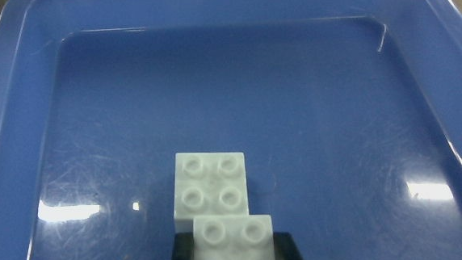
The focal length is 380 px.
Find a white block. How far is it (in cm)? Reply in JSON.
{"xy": [209, 179], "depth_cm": 16.9}
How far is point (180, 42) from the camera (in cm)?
24.5
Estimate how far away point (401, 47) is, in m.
0.241
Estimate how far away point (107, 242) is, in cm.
17.2
